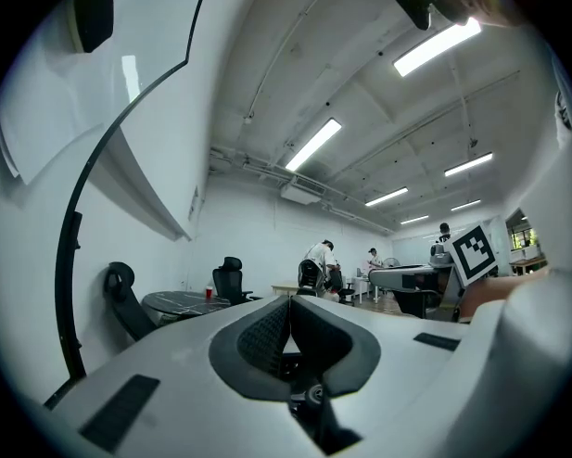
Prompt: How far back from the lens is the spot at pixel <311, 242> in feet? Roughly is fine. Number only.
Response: 12

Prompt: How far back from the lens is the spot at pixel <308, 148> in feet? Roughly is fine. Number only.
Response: 6

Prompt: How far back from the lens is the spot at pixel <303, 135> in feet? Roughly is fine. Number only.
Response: 7

